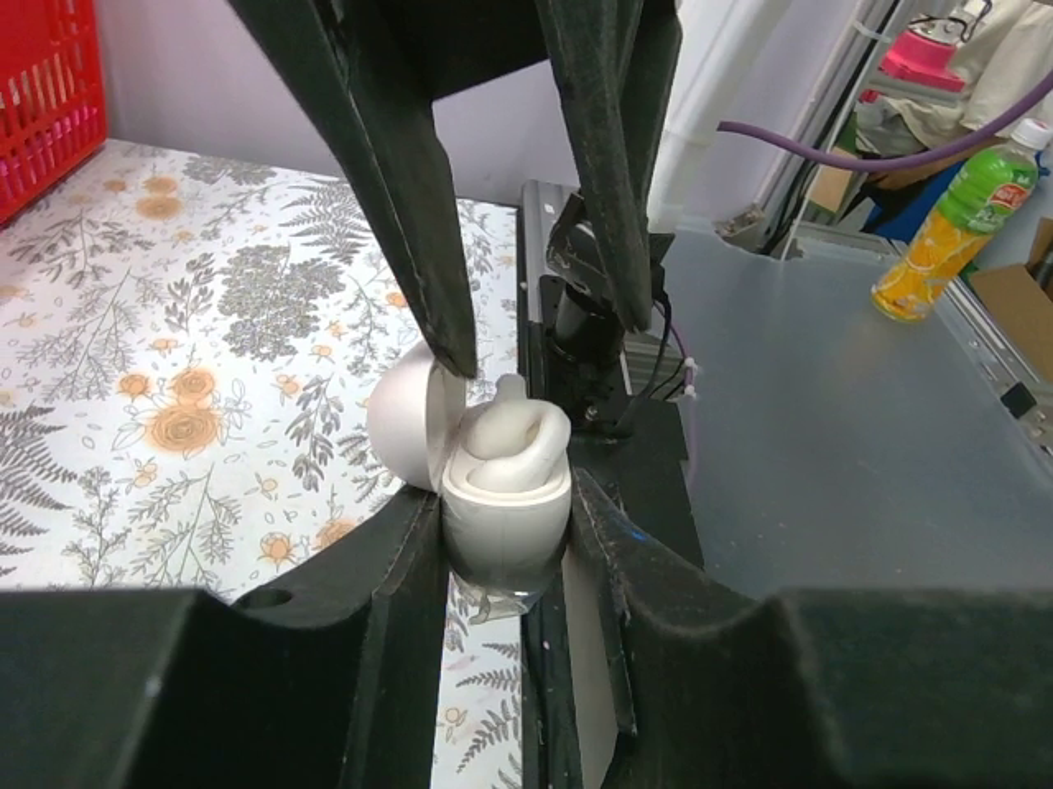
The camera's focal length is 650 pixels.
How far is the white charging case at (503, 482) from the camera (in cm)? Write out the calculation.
Actual size ≈ 4.8 cm
Endpoints: (412, 348), (558, 563)
Size in the image = √((558 − 412)² + (563 − 348)²) = 260 px
Depth = focal length × actual size ÷ size in the image = 650 × 4.8 ÷ 260 = 12.0 cm
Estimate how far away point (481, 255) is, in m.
0.65
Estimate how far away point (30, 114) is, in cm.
53.6
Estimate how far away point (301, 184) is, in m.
0.68
